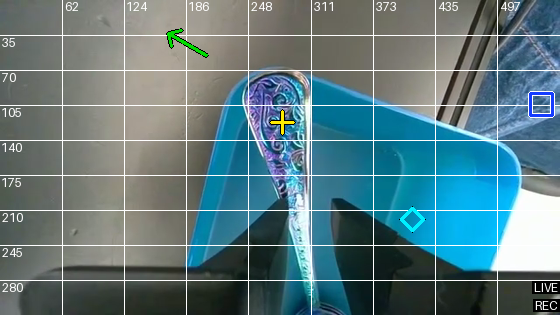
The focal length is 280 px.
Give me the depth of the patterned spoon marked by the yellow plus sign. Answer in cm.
9.5
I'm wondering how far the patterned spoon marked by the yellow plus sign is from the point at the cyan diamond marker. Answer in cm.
11.8
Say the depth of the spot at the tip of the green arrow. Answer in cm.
14.7
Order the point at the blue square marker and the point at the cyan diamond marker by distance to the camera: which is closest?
point at the cyan diamond marker
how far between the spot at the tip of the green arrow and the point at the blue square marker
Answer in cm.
29.9
